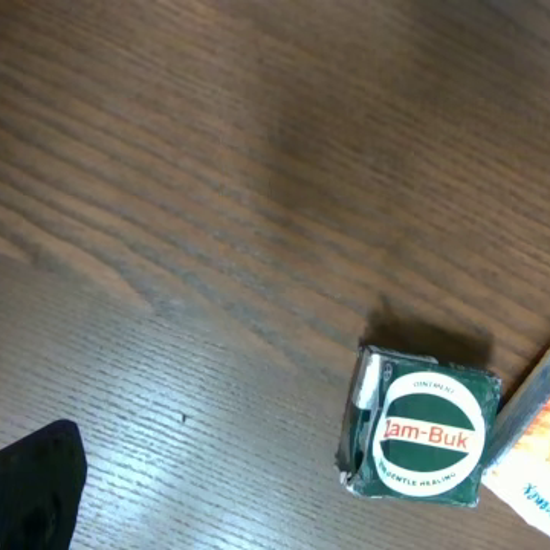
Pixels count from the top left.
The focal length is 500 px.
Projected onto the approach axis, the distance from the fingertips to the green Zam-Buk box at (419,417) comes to 9.5 cm.
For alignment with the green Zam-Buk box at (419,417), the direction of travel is right.
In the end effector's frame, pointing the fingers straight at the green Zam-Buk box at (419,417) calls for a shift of 4.4 cm to the right and 7.7 cm down.
